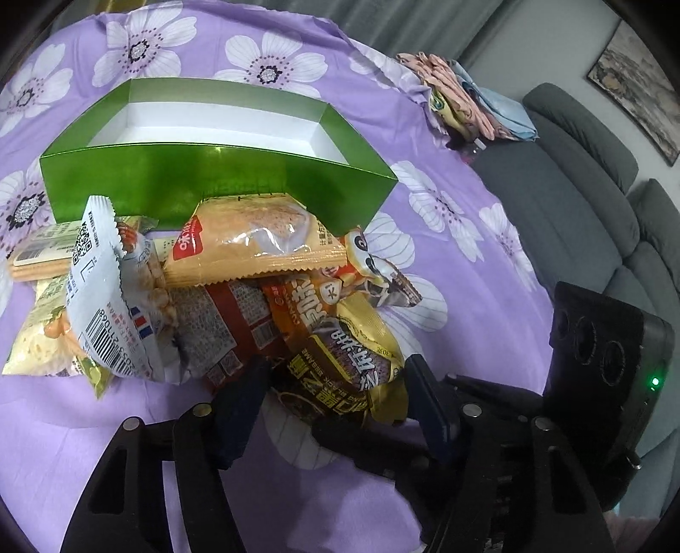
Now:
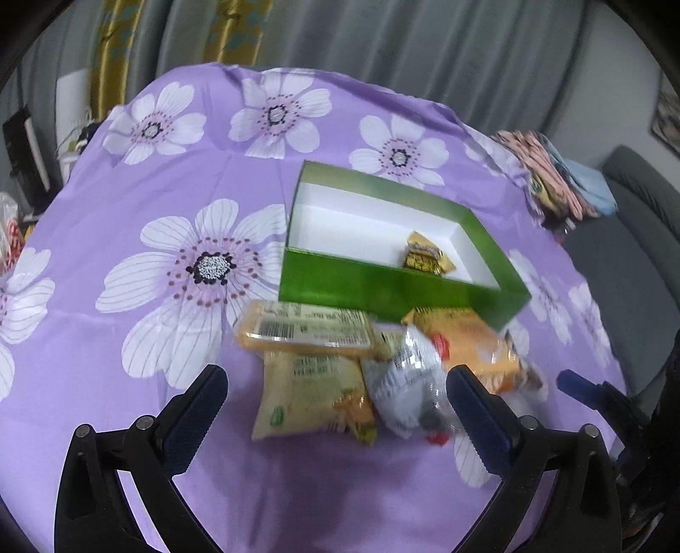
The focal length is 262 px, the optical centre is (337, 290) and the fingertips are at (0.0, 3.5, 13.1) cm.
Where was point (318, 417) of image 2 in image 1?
[36, 349]
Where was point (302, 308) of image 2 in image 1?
[70, 224]
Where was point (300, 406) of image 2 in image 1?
[22, 337]
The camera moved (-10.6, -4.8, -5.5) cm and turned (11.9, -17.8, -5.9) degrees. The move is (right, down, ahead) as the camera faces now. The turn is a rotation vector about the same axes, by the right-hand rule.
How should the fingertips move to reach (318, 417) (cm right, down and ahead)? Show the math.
Match in image 1: (36, 349)
Lens distortion: too large to triangulate
Estimated depth ≈ 14.2 cm
Right of the camera ≈ -1.1 cm
Down from the camera ≈ 7.6 cm
Offset = (right, down, depth) - fingertips = (-1.1, 7.6, 14.2) - (0.0, 3.5, 13.1) = (-1.1, 4.1, 1.1) cm
If I closed now, would that point be between the fingertips? no
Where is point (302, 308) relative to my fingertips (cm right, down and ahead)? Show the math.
Match in image 1: (70, 224)
Lens distortion: too large to triangulate
Estimated depth ≈ 21.3 cm
Right of the camera = (x - centre x) · depth / focal length = (302 - 337) · 21.3 / 262 = -2.8 cm
Down from the camera = (y - centre y) · depth / focal length = (308 - 290) · 21.3 / 262 = 1.5 cm
Offset = (right, down, depth) - fingertips = (-2.8, 1.5, 21.3) - (0.0, 3.5, 13.1) = (-2.8, -2.0, 8.2) cm
If I closed now, would that point be between the fingertips? no
